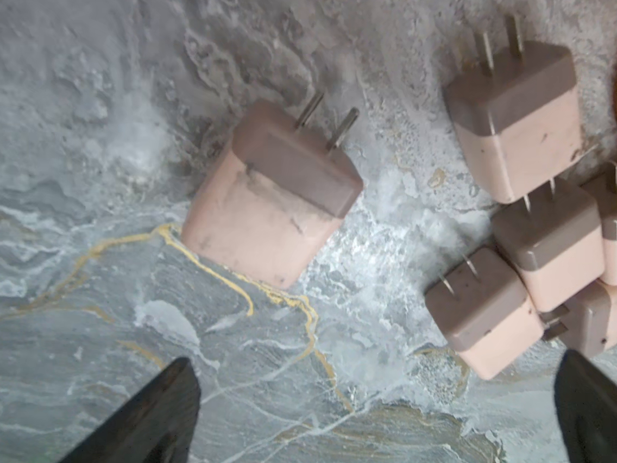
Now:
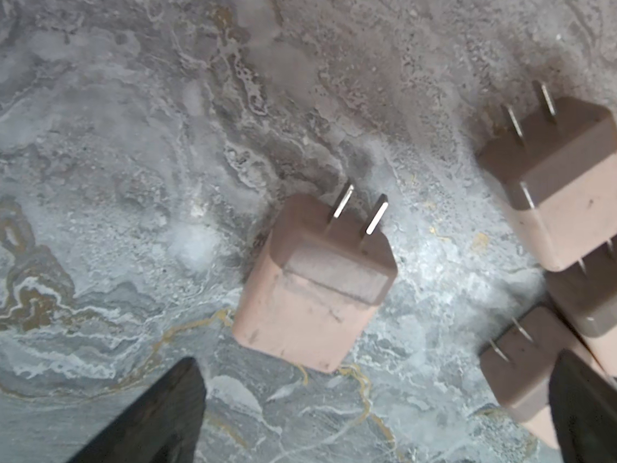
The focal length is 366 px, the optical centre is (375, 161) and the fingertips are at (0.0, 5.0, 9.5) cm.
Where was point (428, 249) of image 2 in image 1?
[389, 179]
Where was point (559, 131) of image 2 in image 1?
[524, 65]
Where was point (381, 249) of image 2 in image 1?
[347, 165]
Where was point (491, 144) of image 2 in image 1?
[458, 78]
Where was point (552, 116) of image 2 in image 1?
[519, 52]
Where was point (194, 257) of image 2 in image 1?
[138, 160]
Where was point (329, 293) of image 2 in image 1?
[293, 198]
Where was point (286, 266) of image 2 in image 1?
[251, 162]
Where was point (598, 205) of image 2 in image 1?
[550, 140]
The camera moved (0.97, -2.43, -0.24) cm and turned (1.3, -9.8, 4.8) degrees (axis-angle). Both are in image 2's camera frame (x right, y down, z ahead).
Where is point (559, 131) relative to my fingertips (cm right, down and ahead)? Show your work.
Match in image 1: (524, 65)
Lens distortion: small
Corrected for the turn = (524, 65) rotated by (-1.3, 9.8, -4.8) degrees = (593, 50)
Shift in y = 50 - 131 = -81 px
Pixels from centre = 50 - 161 = -111 px
Depth = (focal length * move down - pixels from centre * move ahead) / shift = (366 * (-2.43) - (-111) * (-0.24)) / (-81) = (-889.38 - 26.64) / (-81) = -916.02 / (-81) = 11.3 cm
Right of the camera = (x - centre x) * depth / focal length = (559 - 375) * 11.3 / 366 = 5.7 cm
Down from the camera = (y - centre y) * depth / focal length = (131 - 161) * 11.3 / 366 = -0.9 cm
Offset = (right, down, depth) - fingertips = (5.7, -0.9, 11.3) - (0.0, 5.0, 9.5) = (5.7, -5.9, 1.8) cm
If I closed now, would that point be between the fingertips? no
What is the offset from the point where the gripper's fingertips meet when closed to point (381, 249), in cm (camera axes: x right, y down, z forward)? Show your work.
Match in image 1: (347, 165)
Lens distortion: small
Corrected for the turn = (347, 165) rotated by (-1.3, 9.8, -4.8) degrees = (410, 173)
Shift in y = 173 - 249 = -76 px
Pixels from centre = 173 - 161 = 12 px
Depth = (focal length * move down - pixels from centre * move ahead) / shift = (366 * (-2.43) - 12 * (-0.24)) / (-76) = (-889.38 - (-2.88)) / (-76) = -886.5 / (-76) = 11.7 cm
Right of the camera ~ 0.2 cm
Down from the camera ~ 2.6 cm
Offset = (right, down, depth) - fingertips = (0.2, 2.6, 11.7) - (0.0, 5.0, 9.5) = (0.2, -2.4, 2.2) cm
If I closed now, would that point be between the fingertips? no
